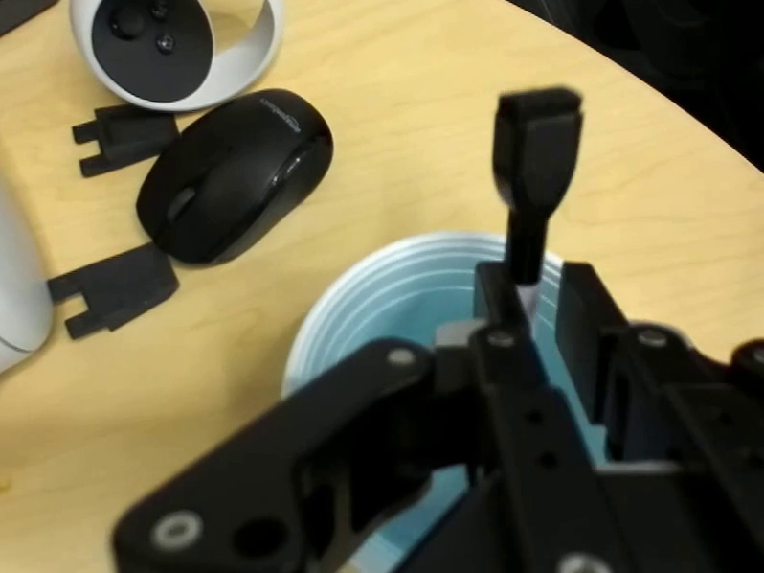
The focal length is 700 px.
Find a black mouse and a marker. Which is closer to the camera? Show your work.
Black mouse: at (233, 171), depth ≈ 30.4 cm
Marker: at (537, 150), depth ≈ 14.9 cm
Compare the depths: 14.9 < 30.4
Answer: marker
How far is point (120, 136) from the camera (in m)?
0.336
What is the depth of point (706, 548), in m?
0.083
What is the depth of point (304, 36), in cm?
37.2
